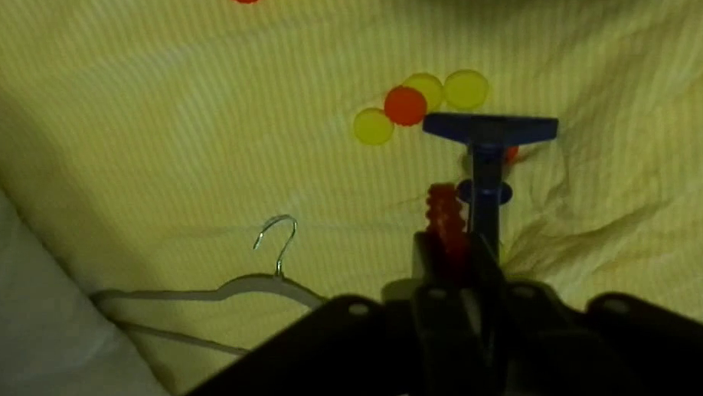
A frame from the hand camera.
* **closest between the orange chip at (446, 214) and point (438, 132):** the orange chip at (446, 214)
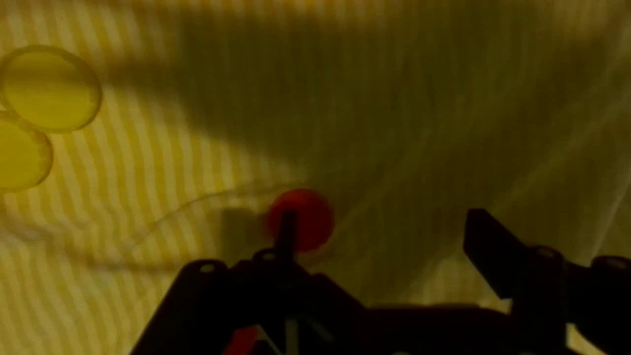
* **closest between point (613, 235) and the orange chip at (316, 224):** the orange chip at (316, 224)
